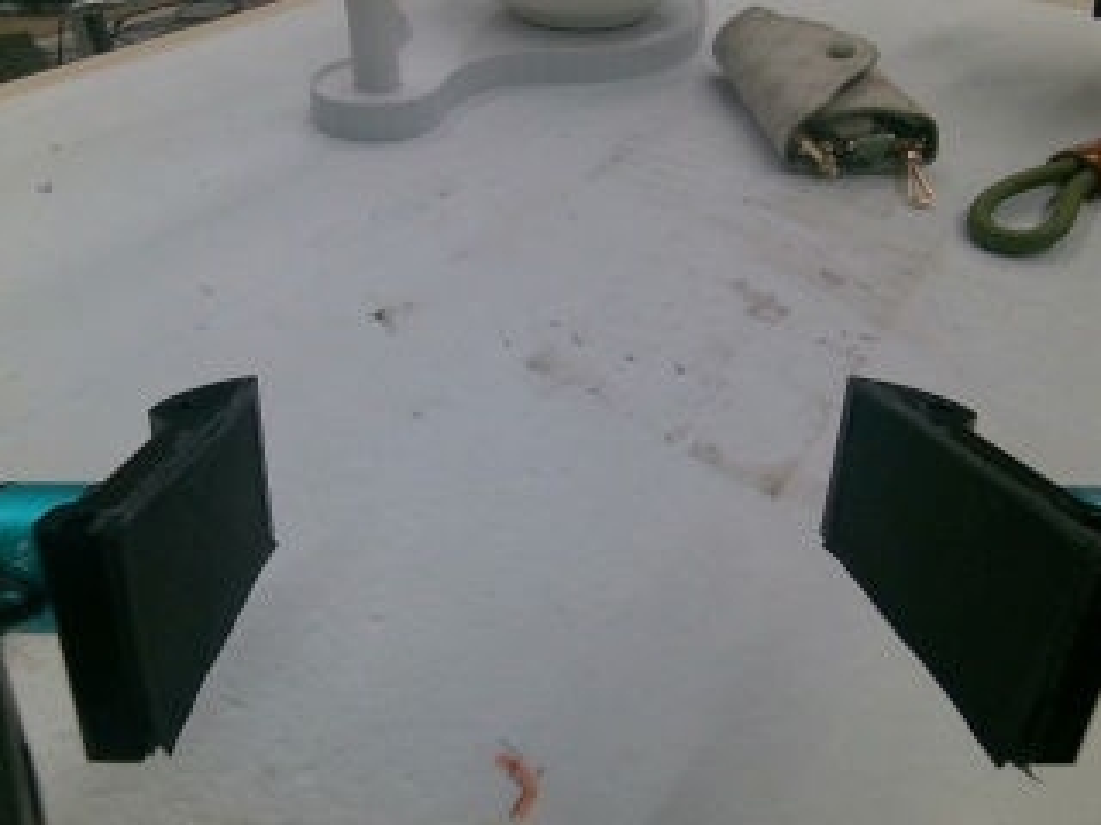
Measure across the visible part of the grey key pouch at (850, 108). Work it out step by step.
Real span ≈ 9.1 cm
Opposite edges: (726, 75), (935, 131)
Apparent span = √((935 - 726)² + (131 - 75)²) = 216 px
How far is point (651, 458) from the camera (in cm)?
18.5
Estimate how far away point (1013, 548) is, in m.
0.072
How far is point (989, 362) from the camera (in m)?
0.214
